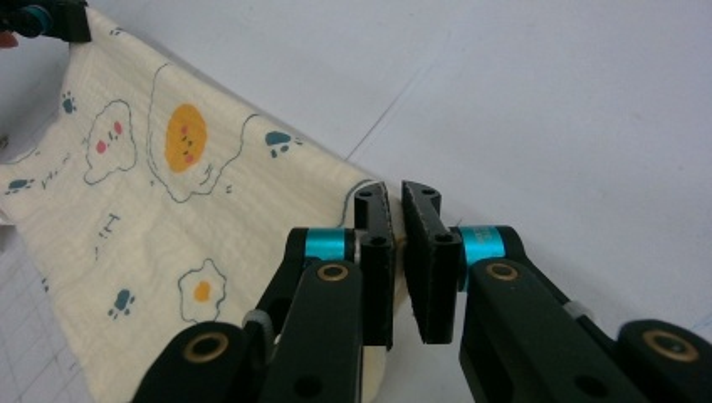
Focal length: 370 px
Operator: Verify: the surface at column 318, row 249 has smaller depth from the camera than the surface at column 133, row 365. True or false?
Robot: true
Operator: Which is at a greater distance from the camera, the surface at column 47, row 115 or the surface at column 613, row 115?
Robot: surface at column 47, row 115
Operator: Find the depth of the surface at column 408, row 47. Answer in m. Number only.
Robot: 0.18
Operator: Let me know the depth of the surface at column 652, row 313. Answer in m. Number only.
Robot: 0.11
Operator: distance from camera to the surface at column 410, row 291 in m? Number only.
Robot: 0.09
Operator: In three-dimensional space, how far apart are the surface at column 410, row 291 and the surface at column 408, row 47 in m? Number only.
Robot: 0.14
